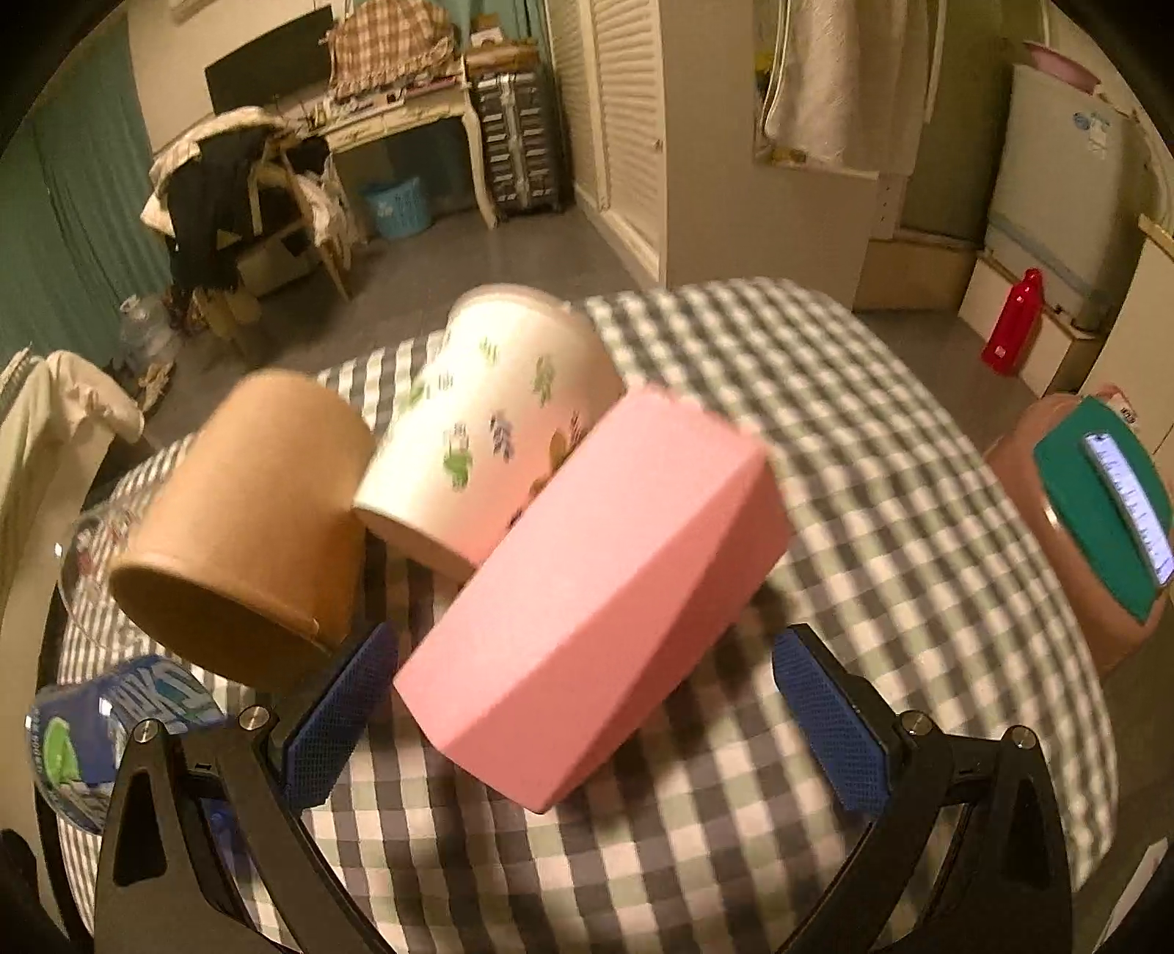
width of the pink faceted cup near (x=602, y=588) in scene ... 5.4cm
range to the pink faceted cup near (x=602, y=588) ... 8.8cm
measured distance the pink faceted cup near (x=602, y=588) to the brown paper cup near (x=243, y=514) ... 9.1cm
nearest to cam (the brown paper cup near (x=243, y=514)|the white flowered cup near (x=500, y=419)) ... the brown paper cup
